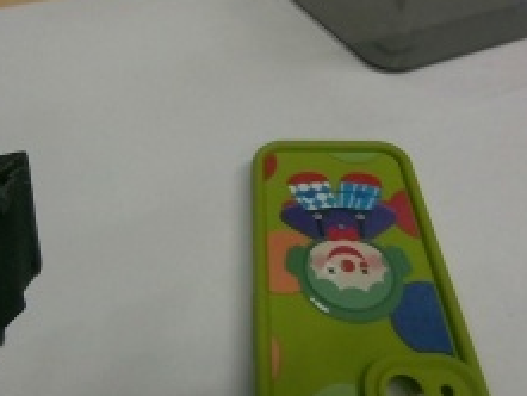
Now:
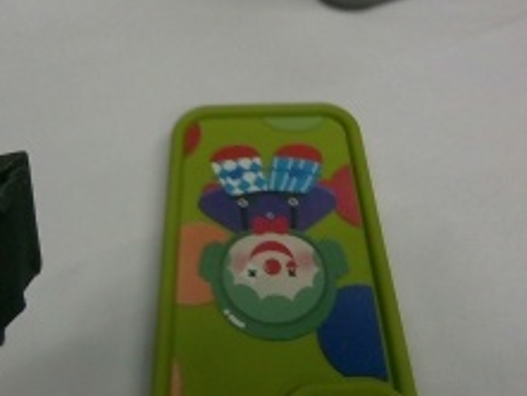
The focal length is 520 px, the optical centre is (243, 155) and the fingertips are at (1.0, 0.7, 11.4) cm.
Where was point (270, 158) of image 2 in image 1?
[338, 183]
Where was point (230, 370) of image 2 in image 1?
[319, 345]
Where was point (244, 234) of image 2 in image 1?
[321, 240]
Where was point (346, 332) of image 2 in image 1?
[415, 318]
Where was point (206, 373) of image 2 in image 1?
[299, 347]
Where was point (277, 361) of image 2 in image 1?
[359, 339]
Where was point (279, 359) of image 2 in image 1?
[360, 337]
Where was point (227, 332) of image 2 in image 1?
[314, 315]
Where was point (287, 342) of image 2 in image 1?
[365, 324]
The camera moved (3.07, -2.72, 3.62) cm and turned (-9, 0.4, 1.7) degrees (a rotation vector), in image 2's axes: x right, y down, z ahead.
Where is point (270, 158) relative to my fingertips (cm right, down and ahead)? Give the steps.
Same point in image 1: (338, 183)
Lens distortion: small
With the camera's turn undone = (338, 183) rotated by (9, -0.4, -1.7) degrees = (334, 98)
Parallax in x = 334 - 270 = 64 px
Pixels from centre = 334 - 243 = 91 px
Depth = (focal length × move right - pixels from centre × move ahead) / parallax = (520 × 3.07 - 91 × 3.62) / 64 = (1596.4 - 329.42) / 64 = 1266.98 / 64 = 19.8 cm
Right of the camera = (x - centre x) × depth / focal length = (270 - 243) × 19.8 / 520 = 1.0 cm
Down from the camera = (y - centre y) × depth / focal length = (158 - 155) × 19.8 / 520 = 0.1 cm
From the fingertips = (right, down, depth) - fingertips = (1.0, 0.1, 19.8) - (1.0, 0.7, 11.4) = (0.0, -0.6, 8.4) cm
Would the fingertips close on that exact spot? no
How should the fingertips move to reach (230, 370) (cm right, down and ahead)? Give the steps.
Same point in image 1: (319, 345)
Lens distortion: small
With the camera's turn undone = (319, 345) rotated by (9, -0.4, -1.7) degrees = (316, 254)
Parallax in y = 254 - 370 = -116 px
Pixels from centre = 254 - 155 = 99 px
Depth = (focal length × move down - pixels from centre × move ahead) / parallax = (520 × (-2.72) - 99 × 3.62) / (-116) = (-1414.4 - 358.38) / (-116) = -1772.78 / (-116) = 15.3 cm
Right of the camera = (x - centre x) × depth / focal length = (230 - 243) × 15.3 / 520 = -0.4 cm
Down from the camera = (y - centre y) × depth / focal length = (370 - 155) × 15.3 / 520 = 6.3 cm
From the fingertips = (right, down, depth) - fingertips = (-0.4, 6.3, 15.3) - (1.0, 0.7, 11.4) = (-1.4, 5.6, 3.9) cm
Would the fingertips close on that exact spot? no
